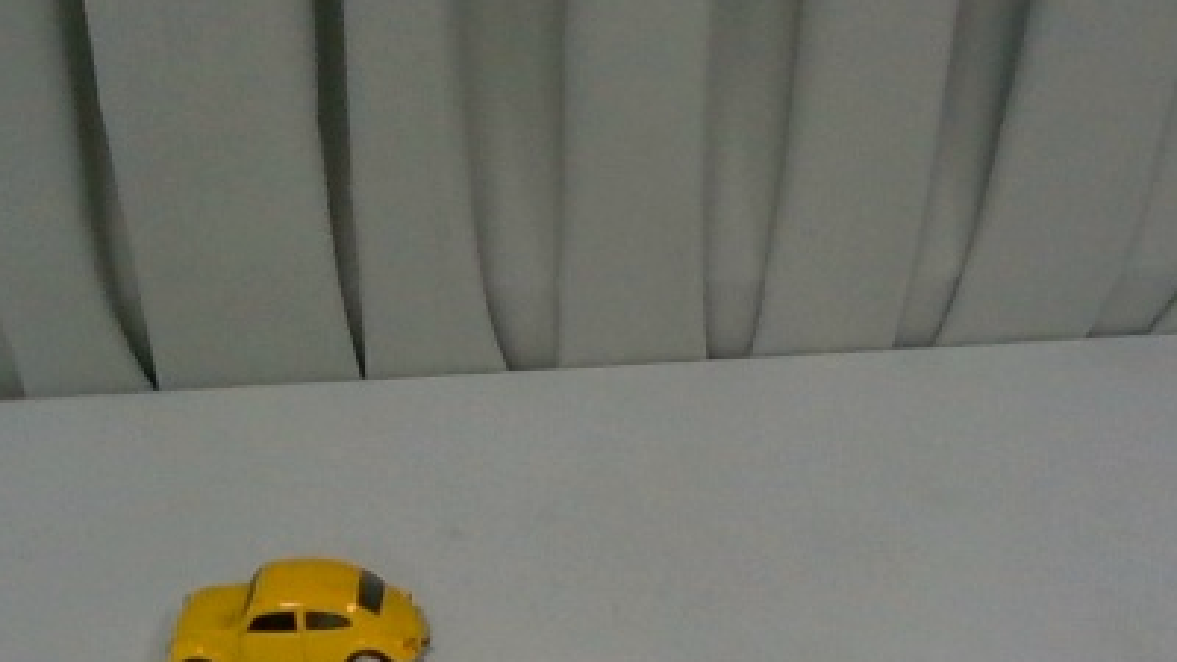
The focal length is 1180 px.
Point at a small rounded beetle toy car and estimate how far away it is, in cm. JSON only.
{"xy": [310, 616], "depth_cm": 46.6}
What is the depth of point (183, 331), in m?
0.663
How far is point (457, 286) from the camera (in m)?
0.658
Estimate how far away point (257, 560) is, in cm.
58.6
